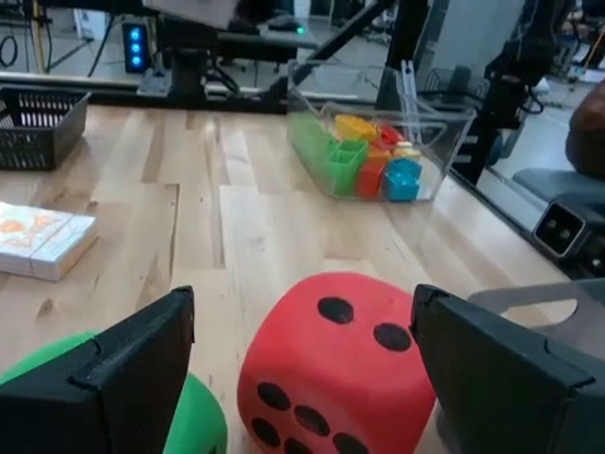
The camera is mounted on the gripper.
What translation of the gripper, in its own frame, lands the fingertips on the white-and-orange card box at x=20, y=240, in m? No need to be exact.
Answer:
0.20 to the left, 0.06 down and 0.19 forward
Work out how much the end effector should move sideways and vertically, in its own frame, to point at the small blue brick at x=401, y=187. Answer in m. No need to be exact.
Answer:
0.14 to the right and 0.06 down
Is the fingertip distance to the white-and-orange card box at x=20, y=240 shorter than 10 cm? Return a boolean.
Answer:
false
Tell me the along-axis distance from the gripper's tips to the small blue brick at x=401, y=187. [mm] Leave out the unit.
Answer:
363
